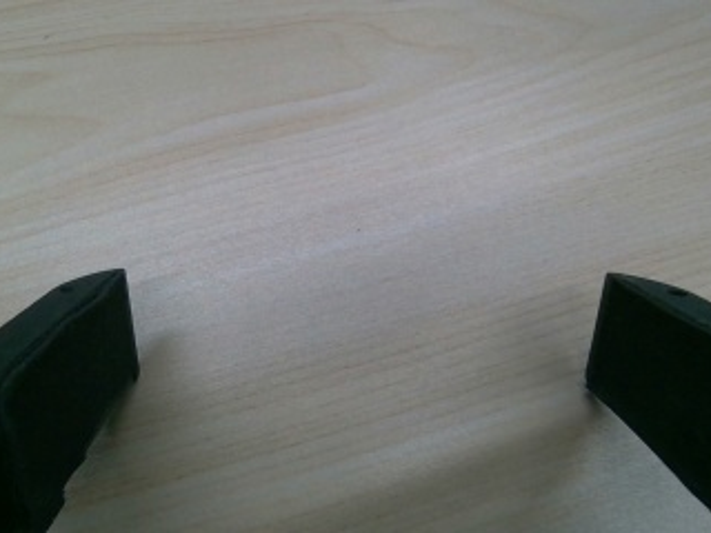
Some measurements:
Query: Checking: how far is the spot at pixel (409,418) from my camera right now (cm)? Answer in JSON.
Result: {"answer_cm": 9.9}
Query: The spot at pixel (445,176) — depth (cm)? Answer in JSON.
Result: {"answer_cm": 12.5}
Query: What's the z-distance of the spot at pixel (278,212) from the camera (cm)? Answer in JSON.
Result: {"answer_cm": 11.7}
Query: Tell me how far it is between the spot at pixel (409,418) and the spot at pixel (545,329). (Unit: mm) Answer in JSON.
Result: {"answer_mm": 36}
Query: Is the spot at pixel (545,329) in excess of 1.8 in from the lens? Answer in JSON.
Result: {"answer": true}
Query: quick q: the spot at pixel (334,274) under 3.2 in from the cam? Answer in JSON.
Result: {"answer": false}
